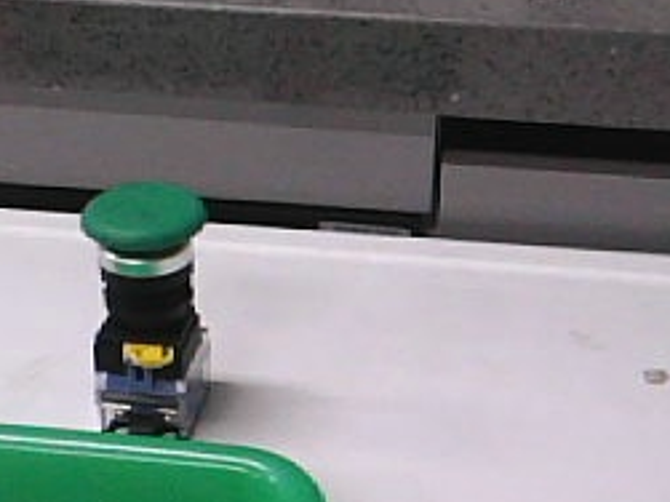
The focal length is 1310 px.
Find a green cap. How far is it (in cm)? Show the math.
Location: (140, 214)
Endpoints: (84, 218), (204, 218)
Span in the image = 204 − 84 = 120 px
True span ≈ 3.6 cm
Distance from the camera = focal length × true span / span in the image = 1310 × 3.6 / 120 = 39.3 cm
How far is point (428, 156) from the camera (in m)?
0.54
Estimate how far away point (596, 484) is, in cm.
41.0
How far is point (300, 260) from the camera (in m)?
0.54
